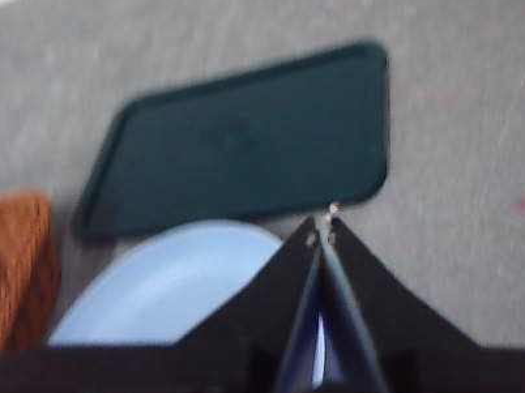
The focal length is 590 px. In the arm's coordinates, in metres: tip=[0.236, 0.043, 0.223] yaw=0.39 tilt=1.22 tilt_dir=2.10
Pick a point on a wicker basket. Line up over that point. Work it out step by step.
Wicker basket: at (5, 312)
Going straight down, the gripper lands: below the image
Error right in the image: about -0.277 m
Error up in the image: about 0.121 m
Image right, in the arm's axes = (cos(yaw), sin(yaw)) = (cos(0.39), sin(0.39)) = (0.925, 0.380)
Image up, in the arm's axes = (-sin(yaw), cos(yaw)) = (-0.380, 0.925)
Move = error right * image right + error up * image up = -0.277 * (0.925, 0.380) + 0.121 * (-0.380, 0.925) = (-0.302, 0.007) m
New position = tip + move = (0.236, 0.043) + (-0.302, 0.007) = (-0.066, 0.050) m
Distance to move = sqrt((-0.302)^2 + 0.007^2) = 0.302 m
Lined up before the move (within 0.02 m)? 0.302 >= 0.02, so no
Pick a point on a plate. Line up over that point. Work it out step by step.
Plate: at (165, 286)
Going straight down, the gripper lands: below the image
Error right in the image: about -0.196 m
Error up in the image: about 0.152 m
Image right, in the arm's axes = (cos(yaw), sin(yaw)) = (cos(0.39), sin(0.39)) = (0.925, 0.380)
Image up, in the arm's axes = (-sin(yaw), cos(yaw)) = (-0.380, 0.925)
Move = error right * image right + error up * image up = -0.196 * (0.925, 0.380) + 0.152 * (-0.380, 0.925) = (-0.239, 0.066) m
New position = tip + move = (0.236, 0.043) + (-0.239, 0.066) = (-0.003, 0.109) m
Distance to move = sqrt((-0.239)^2 + 0.066^2) = 0.248 m
Lined up before the move (within 0.02 m)? 0.248 >= 0.02, so no
